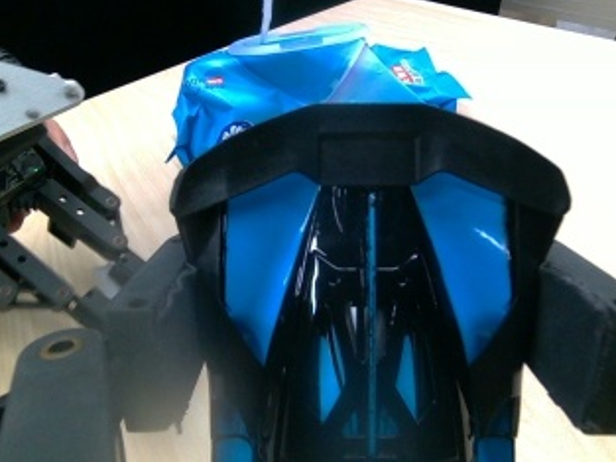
Question: Looking at this photo, is pixel <345, 392> farther from the camera than pixel <331, 63>? Answer yes or no.
Answer: no

Question: For this image, determine the depth of pixel <412, 341>. Use inches.
Answer: 3.1

Question: State how much farther from the camera pixel <148, 97> is than pixel <256, 380>. Use inches.
Answer: 15.7

Question: Tell me the distance between pixel <345, 392> and pixel <256, 380>. Use inches.
Answer: 0.7

Question: How far off is pixel <61, 293> from whoever took this picture in inches?
Answer: 7.7

Question: Depth reading at pixel <502, 333> in inches?
Answer: 3.0

